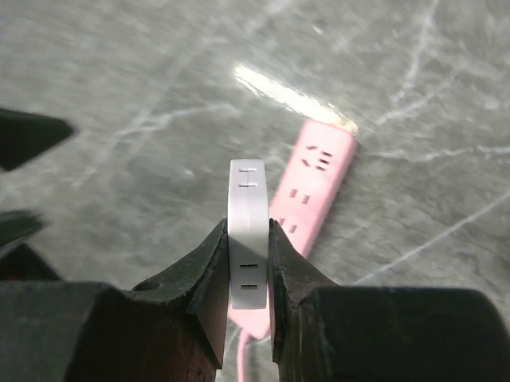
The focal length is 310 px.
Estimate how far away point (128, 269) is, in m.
0.378
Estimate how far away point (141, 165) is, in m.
0.366
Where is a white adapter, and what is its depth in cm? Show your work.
Location: (249, 208)
Opposite edges: (228, 234), (268, 234)
Span in the image = 268 − 228 = 40 px
Real span ≈ 1.5 cm
Depth = focal length × real span / span in the image = 310 × 1.5 / 40 = 11.6 cm
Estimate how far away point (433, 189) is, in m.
0.259
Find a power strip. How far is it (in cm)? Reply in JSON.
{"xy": [324, 149], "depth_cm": 26.2}
